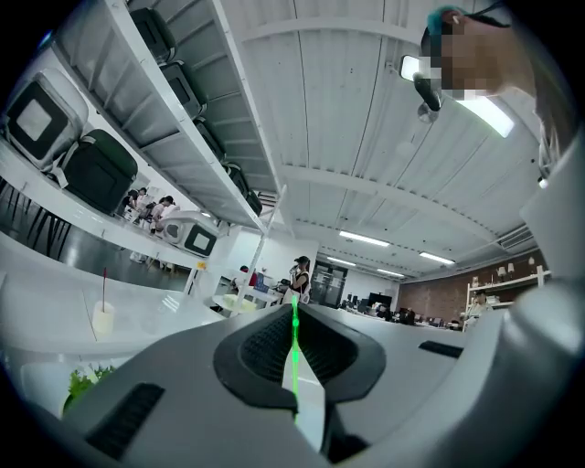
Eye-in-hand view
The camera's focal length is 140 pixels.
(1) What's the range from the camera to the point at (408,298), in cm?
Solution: 465.5 centimeters.
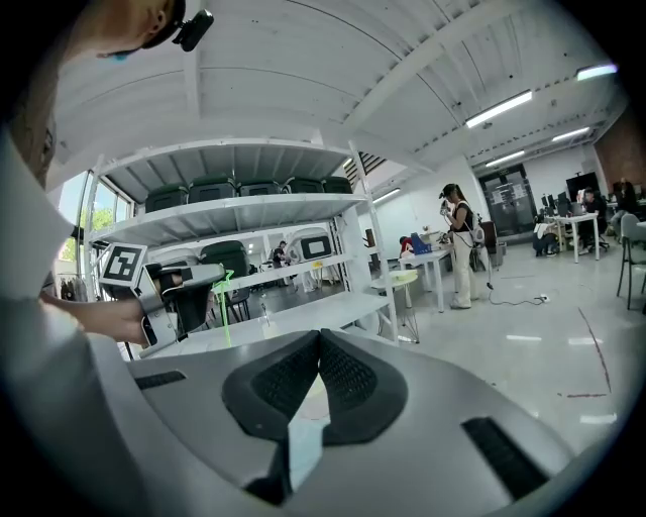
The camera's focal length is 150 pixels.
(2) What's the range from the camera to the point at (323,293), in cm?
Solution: 333.0 centimeters.
